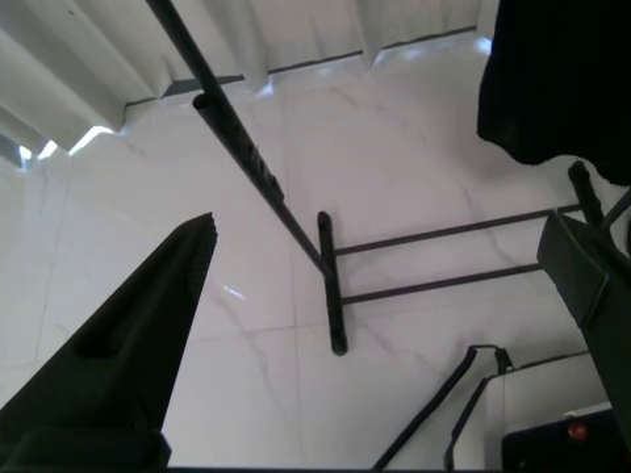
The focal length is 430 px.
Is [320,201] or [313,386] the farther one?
[320,201]

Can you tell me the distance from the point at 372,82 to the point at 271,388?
1010 millimetres

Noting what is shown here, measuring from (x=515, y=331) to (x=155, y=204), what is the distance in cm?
114.1

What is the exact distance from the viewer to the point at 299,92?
1471mm

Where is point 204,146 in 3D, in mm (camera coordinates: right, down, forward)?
(-371, -305, 1474)

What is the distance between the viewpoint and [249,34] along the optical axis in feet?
4.456

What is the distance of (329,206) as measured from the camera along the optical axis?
1276mm

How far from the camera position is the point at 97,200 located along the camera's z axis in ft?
4.858

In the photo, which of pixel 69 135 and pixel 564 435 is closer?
pixel 564 435

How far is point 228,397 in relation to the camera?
113.0 cm

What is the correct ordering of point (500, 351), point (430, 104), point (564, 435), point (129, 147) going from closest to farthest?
point (564, 435) → point (500, 351) → point (430, 104) → point (129, 147)

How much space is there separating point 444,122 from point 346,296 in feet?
2.039

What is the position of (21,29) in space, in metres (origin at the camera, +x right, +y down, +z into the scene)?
(-0.802, -0.569, 1.217)

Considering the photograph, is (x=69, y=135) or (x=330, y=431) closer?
(x=330, y=431)

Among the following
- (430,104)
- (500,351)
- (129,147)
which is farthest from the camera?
(129,147)

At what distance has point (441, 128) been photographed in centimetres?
129.6

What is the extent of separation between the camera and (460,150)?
1.251m

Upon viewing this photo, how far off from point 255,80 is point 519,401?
1.247m

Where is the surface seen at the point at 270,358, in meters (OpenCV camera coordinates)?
(-0.117, 0.324, 1.144)

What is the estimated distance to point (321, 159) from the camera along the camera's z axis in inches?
53.09

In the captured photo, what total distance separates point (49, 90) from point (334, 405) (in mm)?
1312

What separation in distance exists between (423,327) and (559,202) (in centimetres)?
50.4

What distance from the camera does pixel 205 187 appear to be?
4.618ft
